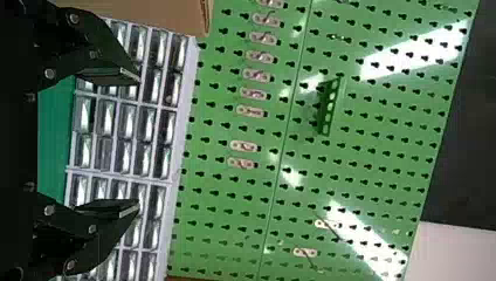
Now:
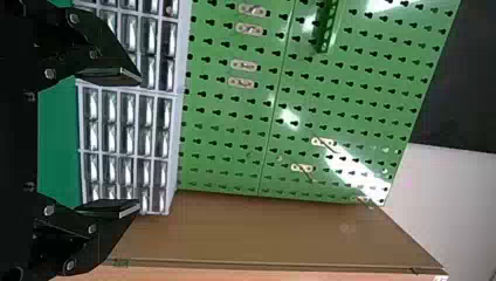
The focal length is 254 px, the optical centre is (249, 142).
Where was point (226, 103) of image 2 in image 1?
[224, 183]
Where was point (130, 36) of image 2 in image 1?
[127, 126]
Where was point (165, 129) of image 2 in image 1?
[156, 219]
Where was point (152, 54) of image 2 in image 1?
[148, 142]
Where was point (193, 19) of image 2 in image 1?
[194, 101]
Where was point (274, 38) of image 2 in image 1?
[274, 119]
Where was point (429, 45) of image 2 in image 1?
[431, 126]
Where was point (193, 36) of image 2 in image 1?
[193, 118]
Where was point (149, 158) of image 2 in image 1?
[136, 250]
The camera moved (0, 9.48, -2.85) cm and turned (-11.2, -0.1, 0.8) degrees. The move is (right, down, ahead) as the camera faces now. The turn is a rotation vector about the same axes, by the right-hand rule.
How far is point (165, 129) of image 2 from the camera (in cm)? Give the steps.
Match in image 1: (156, 219)
Lens distortion: small
Corrected for the turn = (156, 219) rotated by (11.2, 0.1, -0.8) degrees = (161, 168)
Disparity in y = 168 - 129 = 39 px
Pixels from centre = 168 - 142 = 26 px
Depth = (focal length · move down - pixels from centre · move ahead) / disparity = (254 · 9.48 - 26 · (-2.85)) / 39 = (2407.92 - (-74.1)) / 39 = 2482.02 / 39 = 63.6 cm
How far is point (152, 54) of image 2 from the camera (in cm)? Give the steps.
Match in image 1: (148, 142)
Lens distortion: small
Corrected for the turn = (148, 142) rotated by (11.2, 0.1, -0.8) degrees = (146, 93)
Disparity in y = 93 - 54 = 39 px
Pixels from centre = 93 - 142 = -49 px
Depth = (focal length · move down - pixels from centre · move ahead) / disparity = (254 · 9.48 - (-49) · (-2.85)) / 39 = (2407.92 - 139.65) / 39 = 2268.27 / 39 = 58.2 cm
